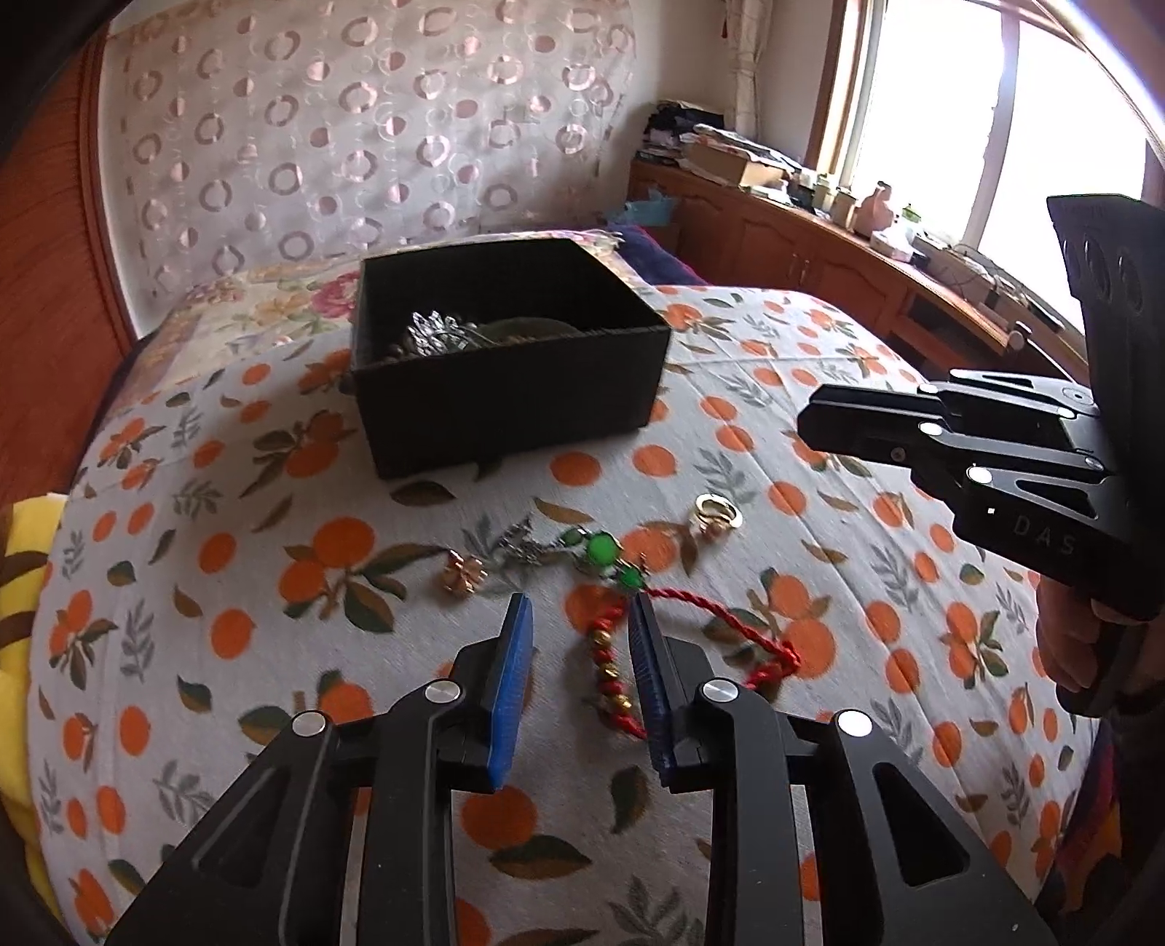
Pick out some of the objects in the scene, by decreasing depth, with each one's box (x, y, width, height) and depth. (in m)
1. cardboard box: [684, 142, 101, 45], 1.310 m
2. pink bottle: [852, 181, 43, 58], 1.066 m
3. silver jewelry: [399, 311, 96, 46], 0.197 m
4. gold ring: [692, 493, 51, 47], 0.177 m
5. silver jewelry: [490, 514, 78, 52], 0.164 m
6. black box: [351, 238, 320, 241], 0.158 m
7. rose gold flower jewelry: [439, 549, 50, 49], 0.147 m
8. red beaded bracelet: [588, 588, 213, 151], 0.138 m

